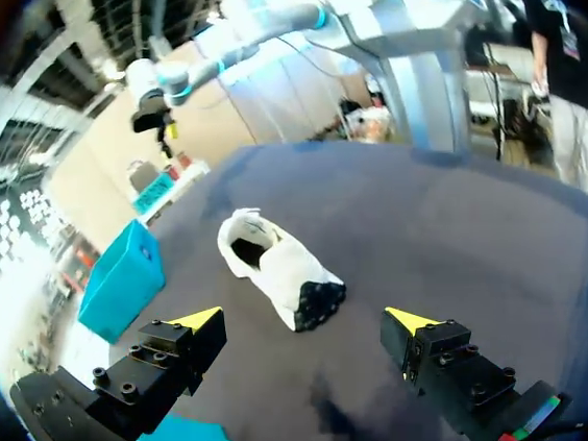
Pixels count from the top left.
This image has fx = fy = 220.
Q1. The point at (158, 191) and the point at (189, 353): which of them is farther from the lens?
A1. point at (158, 191)

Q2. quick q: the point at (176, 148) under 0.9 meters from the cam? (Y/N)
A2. N.

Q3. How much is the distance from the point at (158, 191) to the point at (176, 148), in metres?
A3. 0.68

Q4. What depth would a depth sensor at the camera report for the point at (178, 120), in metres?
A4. 1.91

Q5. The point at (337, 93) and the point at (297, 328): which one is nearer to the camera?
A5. point at (297, 328)

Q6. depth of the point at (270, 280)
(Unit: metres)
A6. 0.22

